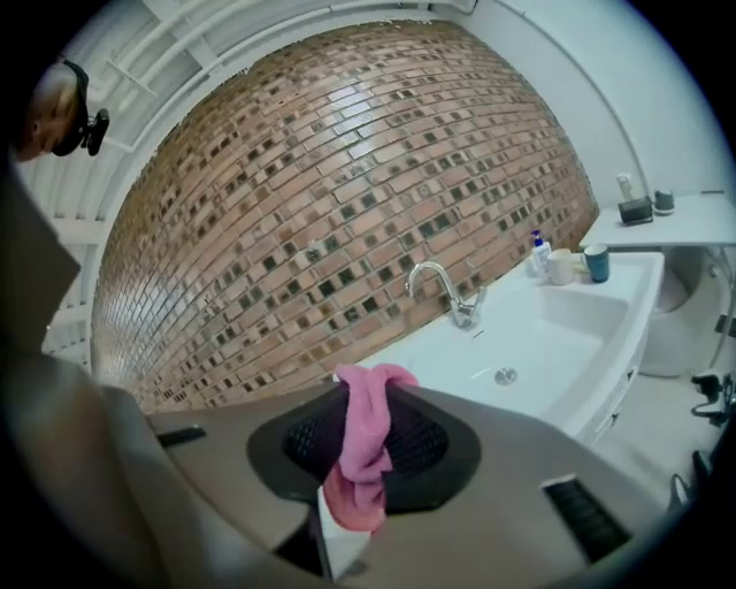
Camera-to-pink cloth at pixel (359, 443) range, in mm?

~86 mm

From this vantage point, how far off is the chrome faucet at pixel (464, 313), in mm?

~494 mm

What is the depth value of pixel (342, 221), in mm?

~545 mm

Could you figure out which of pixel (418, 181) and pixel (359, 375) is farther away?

Pixel (418, 181)

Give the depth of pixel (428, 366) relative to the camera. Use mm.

~496 mm

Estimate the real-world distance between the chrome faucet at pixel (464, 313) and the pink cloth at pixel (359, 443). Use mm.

~509 mm

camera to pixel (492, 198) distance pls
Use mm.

~538 mm

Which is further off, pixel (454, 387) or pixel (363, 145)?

Pixel (363, 145)

